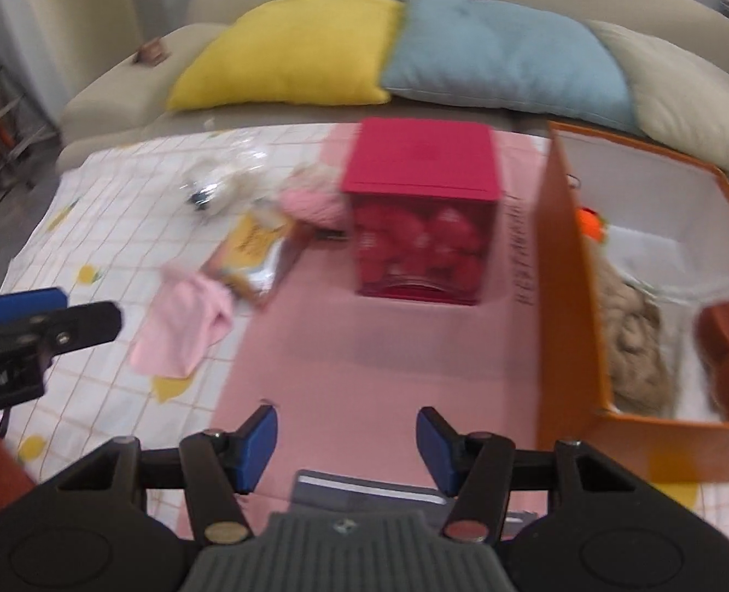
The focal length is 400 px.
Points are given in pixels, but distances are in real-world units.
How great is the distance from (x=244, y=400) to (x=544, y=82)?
0.60 metres

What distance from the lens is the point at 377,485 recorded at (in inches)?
10.65

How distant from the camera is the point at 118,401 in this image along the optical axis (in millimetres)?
326

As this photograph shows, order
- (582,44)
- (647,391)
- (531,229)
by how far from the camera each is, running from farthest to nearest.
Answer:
(582,44) > (531,229) > (647,391)

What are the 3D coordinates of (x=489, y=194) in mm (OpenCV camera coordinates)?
(89, -73, 278)

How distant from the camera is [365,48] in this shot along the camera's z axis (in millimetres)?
596

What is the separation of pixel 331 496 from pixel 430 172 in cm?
24.8

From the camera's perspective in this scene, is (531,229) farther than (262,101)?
No

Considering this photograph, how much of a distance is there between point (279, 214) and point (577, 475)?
371 mm

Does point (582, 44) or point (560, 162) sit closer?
point (560, 162)

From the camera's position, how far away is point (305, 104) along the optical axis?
25.70 inches

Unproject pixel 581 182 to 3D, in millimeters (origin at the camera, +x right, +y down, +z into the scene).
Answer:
(234, -124, 386)

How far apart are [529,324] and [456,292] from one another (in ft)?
0.24

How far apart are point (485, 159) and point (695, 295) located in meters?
0.29

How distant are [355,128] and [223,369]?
414 mm

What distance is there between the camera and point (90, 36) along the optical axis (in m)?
1.82

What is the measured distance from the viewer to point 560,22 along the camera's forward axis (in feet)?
1.99

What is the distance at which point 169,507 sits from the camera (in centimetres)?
26.8

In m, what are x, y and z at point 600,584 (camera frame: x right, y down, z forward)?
(0.034, 0.040, 0.039)

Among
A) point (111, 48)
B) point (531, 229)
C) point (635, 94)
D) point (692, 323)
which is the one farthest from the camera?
point (111, 48)

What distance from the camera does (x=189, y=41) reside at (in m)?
0.96

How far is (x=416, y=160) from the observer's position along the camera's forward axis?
1.011 ft

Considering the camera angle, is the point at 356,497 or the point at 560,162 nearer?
the point at 356,497
